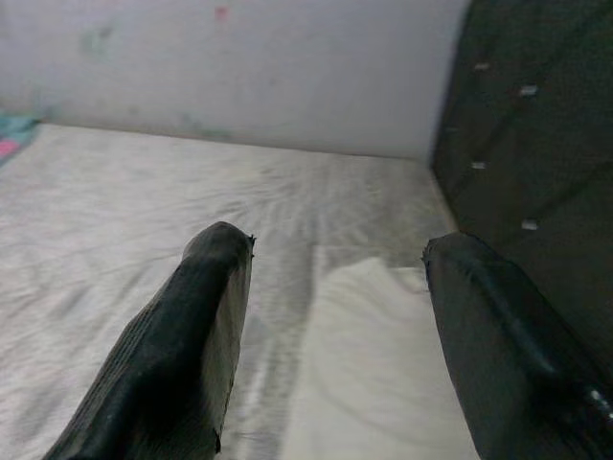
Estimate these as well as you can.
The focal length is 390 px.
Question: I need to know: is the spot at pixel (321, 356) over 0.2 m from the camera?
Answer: Yes

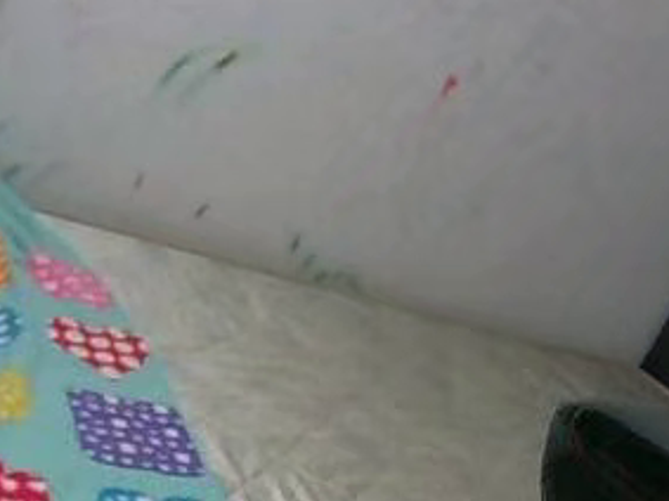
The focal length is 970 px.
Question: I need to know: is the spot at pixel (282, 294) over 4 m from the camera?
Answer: No

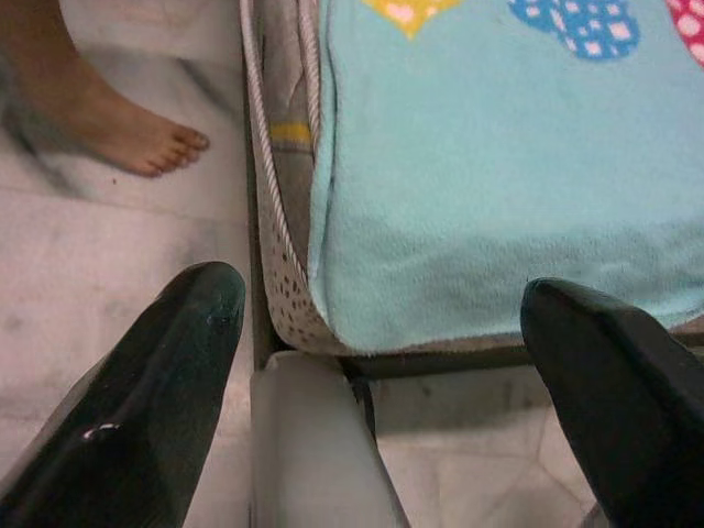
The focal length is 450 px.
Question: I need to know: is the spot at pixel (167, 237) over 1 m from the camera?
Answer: No

